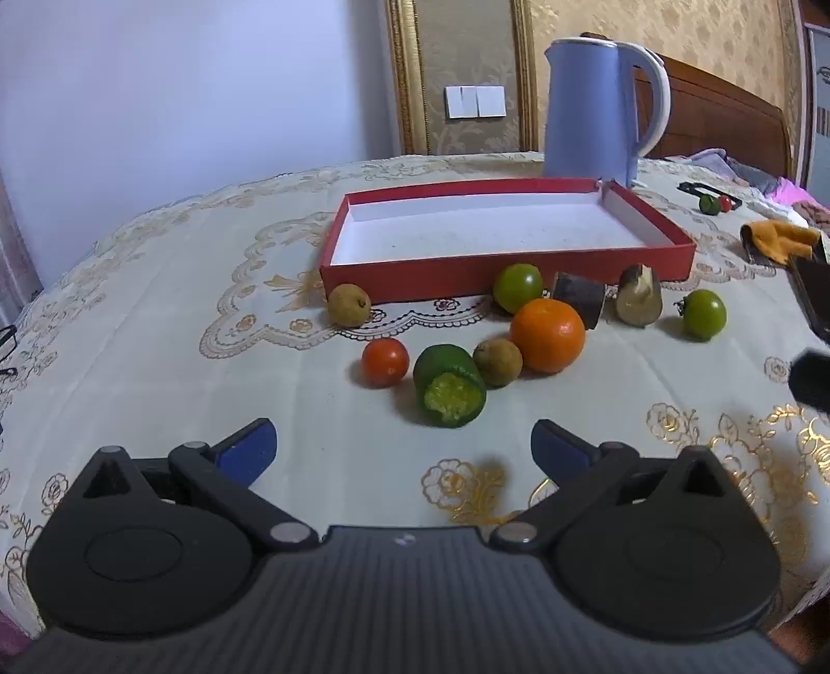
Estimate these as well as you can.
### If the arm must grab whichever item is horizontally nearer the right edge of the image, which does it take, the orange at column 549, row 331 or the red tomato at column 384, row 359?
The orange

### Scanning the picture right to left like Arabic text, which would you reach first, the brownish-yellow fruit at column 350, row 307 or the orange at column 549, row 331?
The orange

